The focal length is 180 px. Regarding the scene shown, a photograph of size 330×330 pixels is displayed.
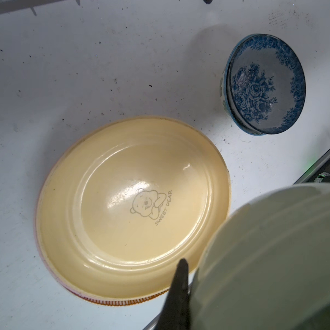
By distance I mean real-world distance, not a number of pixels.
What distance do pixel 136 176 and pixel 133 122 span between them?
0.061 meters

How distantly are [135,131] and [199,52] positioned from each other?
6.23 inches

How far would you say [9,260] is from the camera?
0.748 ft

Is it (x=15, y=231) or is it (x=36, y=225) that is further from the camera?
(x=15, y=231)

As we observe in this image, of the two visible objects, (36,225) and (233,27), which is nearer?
(36,225)

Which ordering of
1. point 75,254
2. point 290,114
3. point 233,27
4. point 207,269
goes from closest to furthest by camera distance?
point 207,269, point 75,254, point 290,114, point 233,27

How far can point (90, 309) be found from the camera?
0.850 feet

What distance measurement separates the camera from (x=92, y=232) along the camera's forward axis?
0.714 feet

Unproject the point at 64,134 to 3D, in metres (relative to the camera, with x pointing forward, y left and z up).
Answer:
(0.226, 0.107, 0.031)

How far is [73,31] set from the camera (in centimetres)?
21.6

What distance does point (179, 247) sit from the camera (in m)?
0.252

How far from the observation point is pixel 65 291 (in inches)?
9.77

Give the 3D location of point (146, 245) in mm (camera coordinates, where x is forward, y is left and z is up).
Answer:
(241, 20, -94)

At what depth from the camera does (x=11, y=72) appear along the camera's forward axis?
0.207m

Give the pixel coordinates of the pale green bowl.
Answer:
(318, 257)

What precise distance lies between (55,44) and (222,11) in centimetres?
22.4

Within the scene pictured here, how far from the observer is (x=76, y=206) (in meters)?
0.202

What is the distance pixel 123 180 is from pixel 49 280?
0.461ft
